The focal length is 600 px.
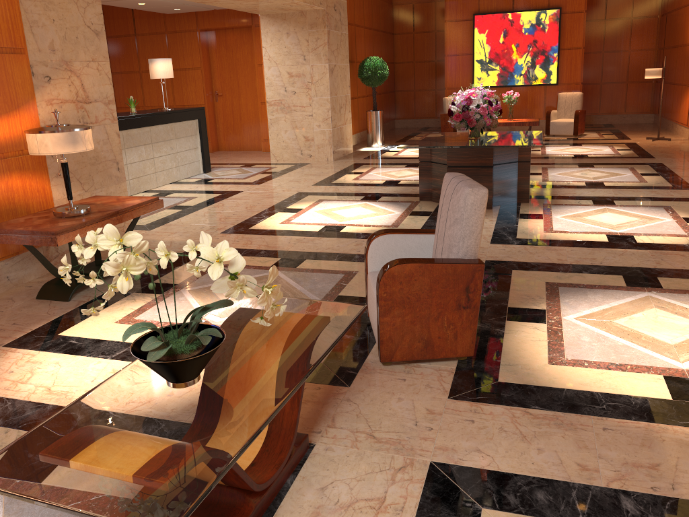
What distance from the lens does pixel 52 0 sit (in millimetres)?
5169

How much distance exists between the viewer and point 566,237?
5572 millimetres

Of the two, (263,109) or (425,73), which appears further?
(425,73)

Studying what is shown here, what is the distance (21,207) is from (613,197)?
6.31 metres

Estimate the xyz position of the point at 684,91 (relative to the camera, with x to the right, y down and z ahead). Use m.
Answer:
(7.06, -2.98, 12.38)

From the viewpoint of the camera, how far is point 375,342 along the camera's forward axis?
11.7 ft

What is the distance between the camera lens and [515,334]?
3591 millimetres

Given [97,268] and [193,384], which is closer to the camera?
[193,384]

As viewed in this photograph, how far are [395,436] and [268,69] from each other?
31.9 feet

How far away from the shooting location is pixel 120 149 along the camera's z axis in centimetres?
608

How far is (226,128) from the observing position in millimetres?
13756

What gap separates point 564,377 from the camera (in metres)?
3.07

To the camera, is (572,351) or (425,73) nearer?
(572,351)

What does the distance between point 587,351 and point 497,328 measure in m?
0.55

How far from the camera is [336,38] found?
37.2ft

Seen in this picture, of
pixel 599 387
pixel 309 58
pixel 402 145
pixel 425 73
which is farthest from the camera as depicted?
pixel 425 73

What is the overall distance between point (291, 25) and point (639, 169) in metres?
6.45

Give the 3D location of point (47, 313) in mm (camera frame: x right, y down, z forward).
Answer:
(-2136, 566, 4288)

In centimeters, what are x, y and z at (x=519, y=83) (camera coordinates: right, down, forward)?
(423, -365, 1439)

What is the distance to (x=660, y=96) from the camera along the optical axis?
582 inches

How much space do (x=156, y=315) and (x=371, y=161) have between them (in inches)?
291

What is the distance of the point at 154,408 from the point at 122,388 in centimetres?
21

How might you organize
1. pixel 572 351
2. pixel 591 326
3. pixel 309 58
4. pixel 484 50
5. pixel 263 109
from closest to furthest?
pixel 572 351, pixel 591 326, pixel 309 58, pixel 263 109, pixel 484 50
